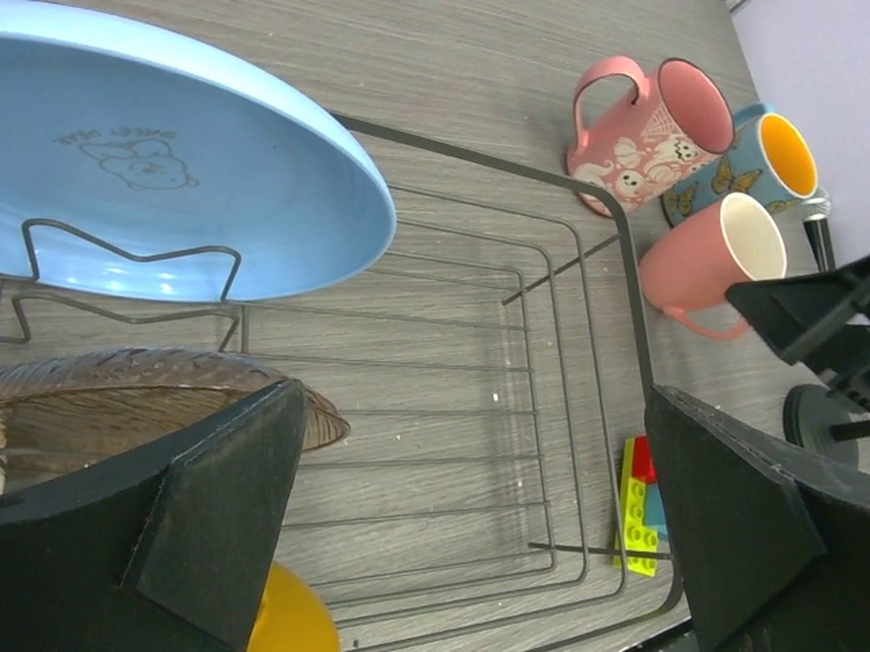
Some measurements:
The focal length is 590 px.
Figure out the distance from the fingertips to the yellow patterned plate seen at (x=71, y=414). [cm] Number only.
13.6
